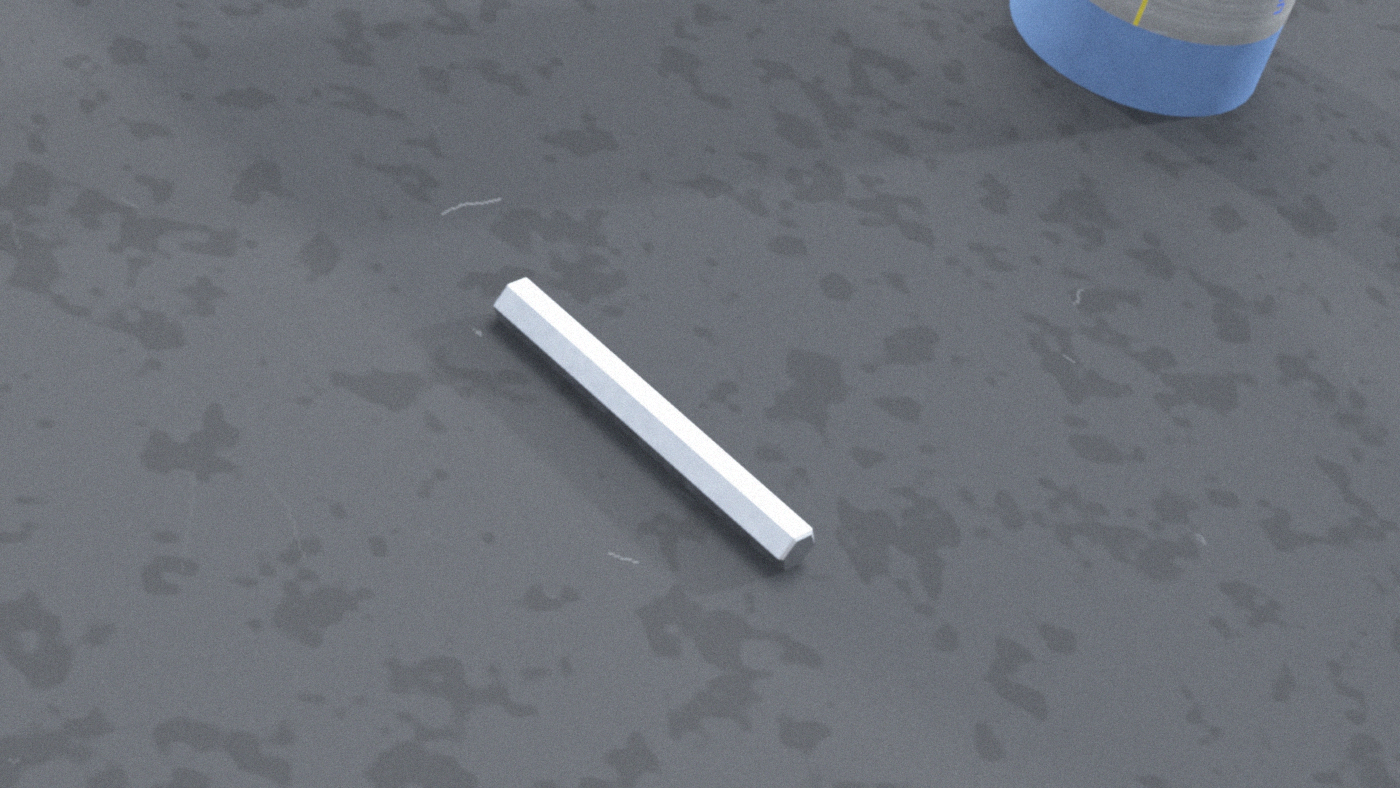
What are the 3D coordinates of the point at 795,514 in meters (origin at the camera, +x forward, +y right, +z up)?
(0.444, 0.013, -0.016)

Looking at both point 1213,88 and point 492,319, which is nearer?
point 492,319

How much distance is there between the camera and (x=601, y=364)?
18.00 inches

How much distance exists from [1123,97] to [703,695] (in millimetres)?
179

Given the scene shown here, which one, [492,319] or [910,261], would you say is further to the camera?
[910,261]

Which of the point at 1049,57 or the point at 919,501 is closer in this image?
the point at 919,501

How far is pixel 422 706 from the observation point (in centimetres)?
40.6

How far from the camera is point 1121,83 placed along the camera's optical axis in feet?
1.830

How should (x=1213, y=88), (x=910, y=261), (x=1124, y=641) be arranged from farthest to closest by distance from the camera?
1. (x=1213, y=88)
2. (x=910, y=261)
3. (x=1124, y=641)

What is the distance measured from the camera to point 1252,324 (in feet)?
1.705

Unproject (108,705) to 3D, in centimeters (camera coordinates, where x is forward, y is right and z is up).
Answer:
(39.3, -7.0, -3.7)

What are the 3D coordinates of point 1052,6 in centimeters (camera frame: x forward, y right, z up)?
(56.0, 6.0, 6.6)

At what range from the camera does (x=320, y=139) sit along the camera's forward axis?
491mm

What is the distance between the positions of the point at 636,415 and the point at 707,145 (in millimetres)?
77

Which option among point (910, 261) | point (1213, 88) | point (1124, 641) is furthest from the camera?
point (1213, 88)

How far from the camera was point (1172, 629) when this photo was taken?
0.457 meters

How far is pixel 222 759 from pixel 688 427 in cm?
9.1

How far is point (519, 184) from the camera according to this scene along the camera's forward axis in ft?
1.626

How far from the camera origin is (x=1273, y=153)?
0.561 metres

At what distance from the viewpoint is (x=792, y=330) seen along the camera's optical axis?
486 mm

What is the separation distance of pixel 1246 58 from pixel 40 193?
0.211 meters

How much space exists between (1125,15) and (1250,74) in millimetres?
28

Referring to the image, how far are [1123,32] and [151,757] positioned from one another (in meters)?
0.237
